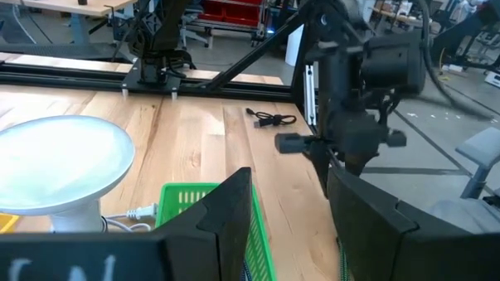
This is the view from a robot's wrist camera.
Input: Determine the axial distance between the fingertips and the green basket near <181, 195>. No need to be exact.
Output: 19 cm.
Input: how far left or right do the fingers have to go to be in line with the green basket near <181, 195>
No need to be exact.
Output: 12 cm to the left.
